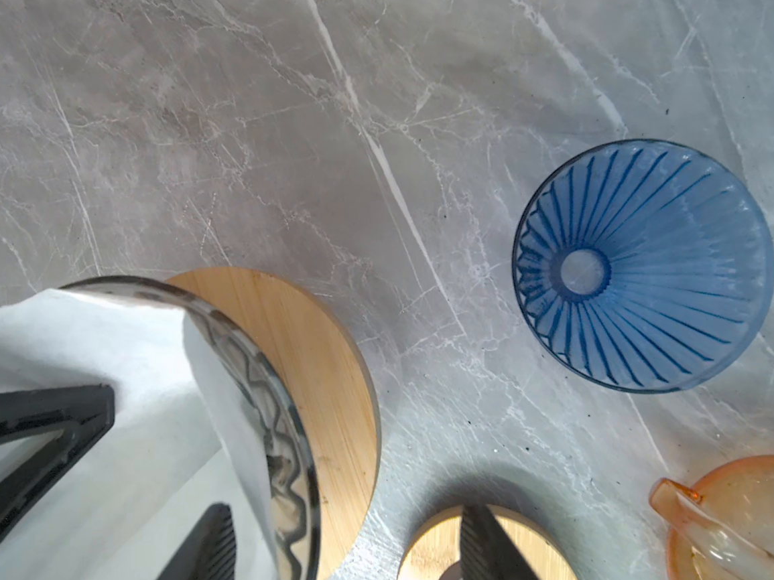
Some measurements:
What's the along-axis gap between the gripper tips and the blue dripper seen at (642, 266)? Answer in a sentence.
Counting only the direction the gripper points, the blue dripper seen at (642, 266) is ahead of the jaw tips by 13.8 cm.
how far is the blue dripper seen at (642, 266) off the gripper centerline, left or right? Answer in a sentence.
The lateral offset of the blue dripper seen at (642, 266) from the gripper fingertips is 14.6 cm to the right.
